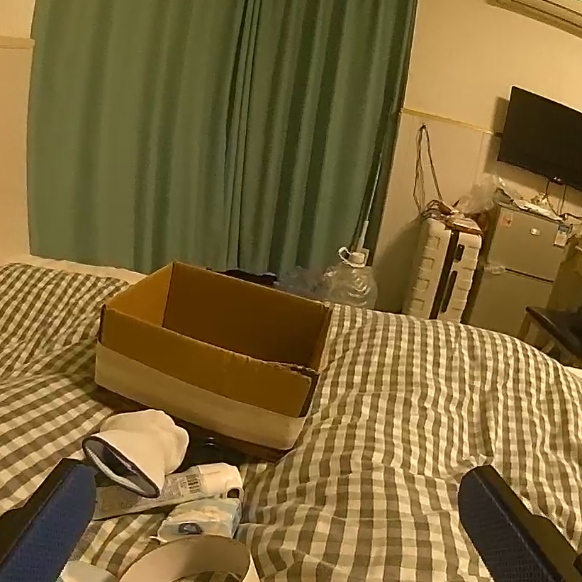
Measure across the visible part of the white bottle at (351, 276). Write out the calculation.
Actual size ≈ 22.5 cm
Opposite edges: (324, 273), (375, 280)
Apparent size = √((375 − 324)² + (280 − 273)²) = 51 px
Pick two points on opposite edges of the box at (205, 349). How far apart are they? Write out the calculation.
Actual size ≈ 21.0 cm
Opposite edges: (101, 320), (317, 382)
Apparent size = √((317 − 101)² + (382 − 320)²) = 225 px
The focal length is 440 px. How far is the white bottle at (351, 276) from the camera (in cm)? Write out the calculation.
Depth = focal length × actual size / apparent size = 440 × 22.5 / 51 = 194.1 cm
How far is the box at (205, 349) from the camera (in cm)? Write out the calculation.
Depth = focal length × actual size / apparent size = 440 × 21.0 / 225 = 41.1 cm
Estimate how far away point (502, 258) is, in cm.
180.7
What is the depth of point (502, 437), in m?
0.451
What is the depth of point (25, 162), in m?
0.867
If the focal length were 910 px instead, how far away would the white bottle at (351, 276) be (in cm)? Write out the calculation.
Depth = focal length × actual size / apparent size = 910 × 22.5 / 51 = 401.5 cm
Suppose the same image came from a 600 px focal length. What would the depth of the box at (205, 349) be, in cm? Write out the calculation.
Depth = focal length × actual size / apparent size = 600 × 21.0 / 225 = 56.0 cm
